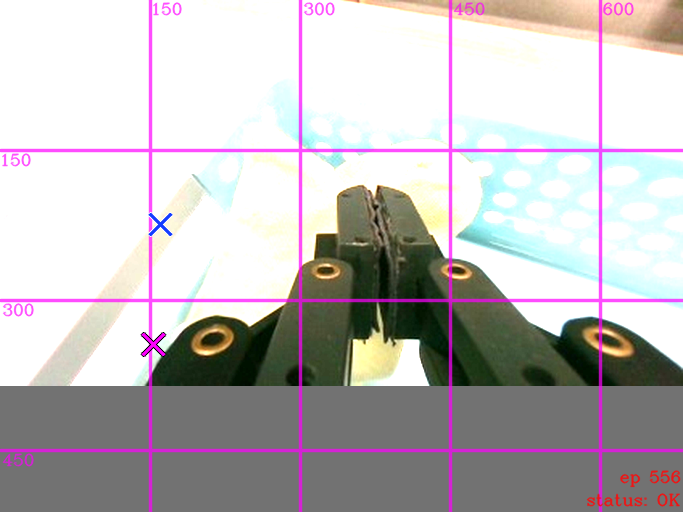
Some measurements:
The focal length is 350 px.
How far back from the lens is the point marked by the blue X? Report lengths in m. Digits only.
0.116
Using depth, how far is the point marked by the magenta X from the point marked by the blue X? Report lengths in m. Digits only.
0.046
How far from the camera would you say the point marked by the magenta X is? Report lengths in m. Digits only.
0.125
